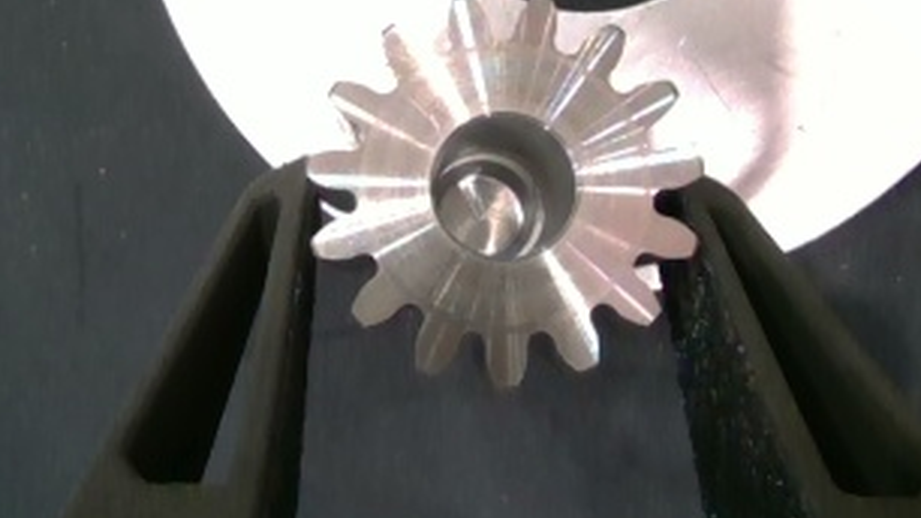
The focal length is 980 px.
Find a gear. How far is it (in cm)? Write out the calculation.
Location: (507, 167)
Edge pixels: (363, 325), (612, 88)
Size in the image = √((612 − 363)² + (325 − 88)²) = 344 px
Physical size ≈ 3.8 cm
Depth = focal length × physical size ÷ size in the image = 980 × 3.8 ÷ 344 = 10.8 cm
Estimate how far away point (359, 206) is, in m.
0.108
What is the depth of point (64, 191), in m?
0.164
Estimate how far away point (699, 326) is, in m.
0.106
